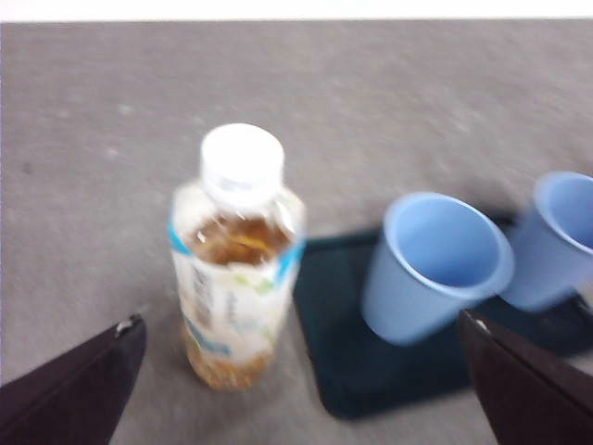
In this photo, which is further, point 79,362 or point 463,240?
point 463,240

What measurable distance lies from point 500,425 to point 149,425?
0.847 feet

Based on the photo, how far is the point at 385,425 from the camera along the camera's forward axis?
1.016 ft

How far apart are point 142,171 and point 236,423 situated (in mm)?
260

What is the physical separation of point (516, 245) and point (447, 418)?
149mm

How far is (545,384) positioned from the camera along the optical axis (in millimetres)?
82

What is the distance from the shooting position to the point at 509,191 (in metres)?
0.487

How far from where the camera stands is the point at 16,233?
364 mm

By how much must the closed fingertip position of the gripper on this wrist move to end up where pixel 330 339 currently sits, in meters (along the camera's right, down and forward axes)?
(0.021, 0.064, 0.215)

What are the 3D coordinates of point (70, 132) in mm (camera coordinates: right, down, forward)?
(-245, -96, 447)

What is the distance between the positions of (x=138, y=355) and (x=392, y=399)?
0.249 m

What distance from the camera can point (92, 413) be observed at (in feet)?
0.316

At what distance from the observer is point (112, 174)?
16.52 inches

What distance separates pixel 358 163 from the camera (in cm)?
48.0

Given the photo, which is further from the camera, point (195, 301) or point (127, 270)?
point (127, 270)

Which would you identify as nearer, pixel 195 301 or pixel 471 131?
pixel 195 301

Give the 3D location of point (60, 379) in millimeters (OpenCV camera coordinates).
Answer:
(-50, 32, 86)

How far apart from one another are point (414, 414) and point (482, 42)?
2.047 feet

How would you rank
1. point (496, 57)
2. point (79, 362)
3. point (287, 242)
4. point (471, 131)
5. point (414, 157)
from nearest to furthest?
point (79, 362), point (287, 242), point (414, 157), point (471, 131), point (496, 57)

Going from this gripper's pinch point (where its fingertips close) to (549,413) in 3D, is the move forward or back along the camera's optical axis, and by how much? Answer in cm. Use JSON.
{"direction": "back", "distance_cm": 4.1}

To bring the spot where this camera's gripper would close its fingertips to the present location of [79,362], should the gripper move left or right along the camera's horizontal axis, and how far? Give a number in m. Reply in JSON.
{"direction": "left", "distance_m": 0.050}

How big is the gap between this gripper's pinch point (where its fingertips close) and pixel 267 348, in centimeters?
14.1

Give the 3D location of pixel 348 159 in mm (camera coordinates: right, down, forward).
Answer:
(52, -73, 482)

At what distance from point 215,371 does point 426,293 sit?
0.471ft

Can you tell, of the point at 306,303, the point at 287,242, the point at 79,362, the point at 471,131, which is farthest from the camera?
the point at 471,131

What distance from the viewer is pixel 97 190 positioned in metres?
0.406

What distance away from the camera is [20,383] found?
0.278ft
